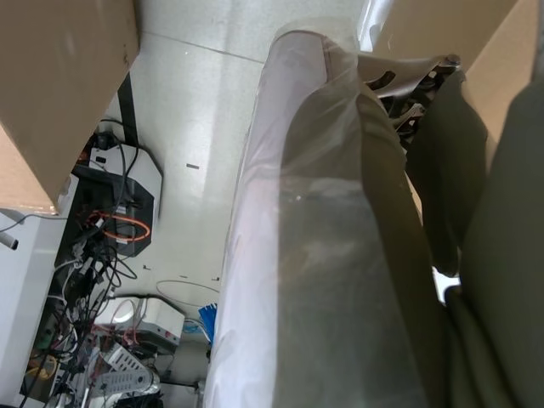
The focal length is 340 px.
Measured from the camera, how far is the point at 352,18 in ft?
2.133

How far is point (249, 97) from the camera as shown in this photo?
852mm
